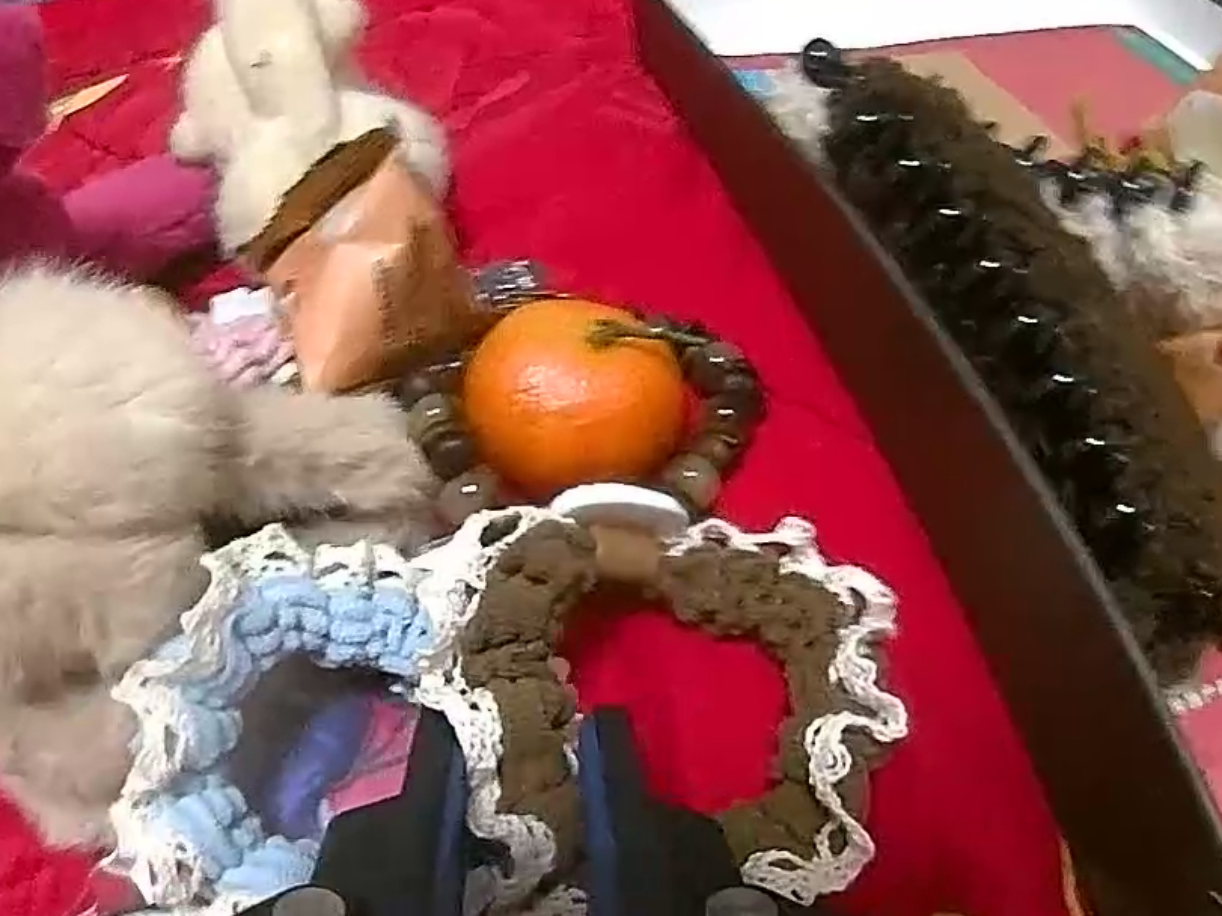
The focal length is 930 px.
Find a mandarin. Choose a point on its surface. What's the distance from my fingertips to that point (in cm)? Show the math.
Where the fingertips would meet: at (531, 750), depth ~ 12.9 cm
Mandarin: at (565, 401), depth ~ 15.6 cm
Forward = object depth - fingertip depth = 15.6 - 12.9 = 2.7 cm
Right of the fingertips ~ 0.6 cm
Down from the fingertips ~ -5.2 cm
Straight-line distance = sqrt(forward**2 + right**2 + down**2) = sqrt(2.7**2 + 0.6**2 + (-5.2)**2) = 5.9 cm
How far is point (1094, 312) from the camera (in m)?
0.127
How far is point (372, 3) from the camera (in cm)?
41.0
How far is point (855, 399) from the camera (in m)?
0.176
